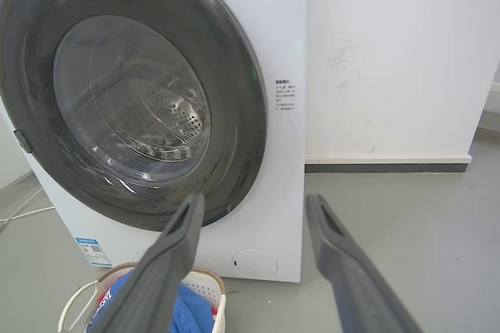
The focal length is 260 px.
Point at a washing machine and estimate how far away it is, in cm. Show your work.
Location: (147, 88)
Endpoints: (16, 141), (304, 141)
Size in the image = 304 - 16 = 288 px
Actual size: about 54.5 cm
Distance = focal length * actual size / size in the image = 260 * 54.5 / 288 = 49.2 cm
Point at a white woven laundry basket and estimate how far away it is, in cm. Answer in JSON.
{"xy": [203, 281], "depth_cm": 58.2}
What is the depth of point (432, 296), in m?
0.632
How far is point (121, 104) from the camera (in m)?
0.500
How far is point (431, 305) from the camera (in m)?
0.612
